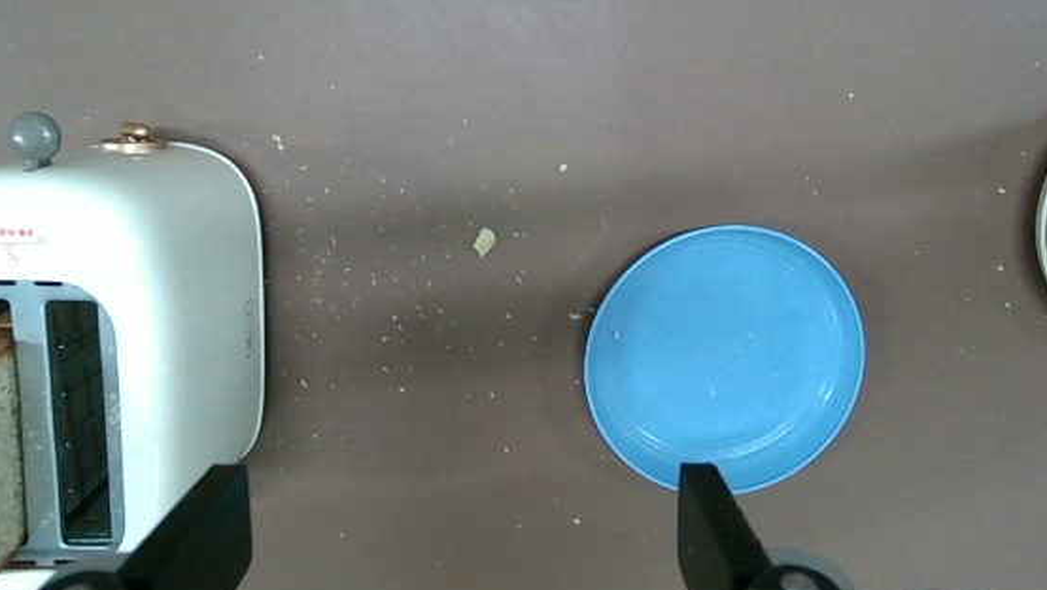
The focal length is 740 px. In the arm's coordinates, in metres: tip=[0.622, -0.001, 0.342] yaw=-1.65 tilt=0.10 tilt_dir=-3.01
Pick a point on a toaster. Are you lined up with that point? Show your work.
Toaster: at (84, 347)
Going straight down, the gripper lands at: (487, 202)
Error right in the image ~ -0.212 m
Error up in the image ~ -0.048 m
Image right, in the arm's axes = (cos(yaw), sin(yaw)) = (cos(-1.65), sin(-1.65)) = (-0.079, -0.997)
Image up, in the arm's axes = (-sin(yaw), cos(yaw)) = (0.997, -0.079)
Move = error right * image right + error up * image up = -0.212 * (-0.079, -0.997) + (-0.048) * (0.997, -0.079) = (-0.031, 0.215) m
Goal = tip + move = (0.622, -0.001) + (-0.031, 0.215) = (0.591, 0.214) m
Distance to move = sqrt((-0.031)**2 + 0.215**2) = 0.217 m
Lined up (within 0.02 m)? 0.217 >= 0.02, so no
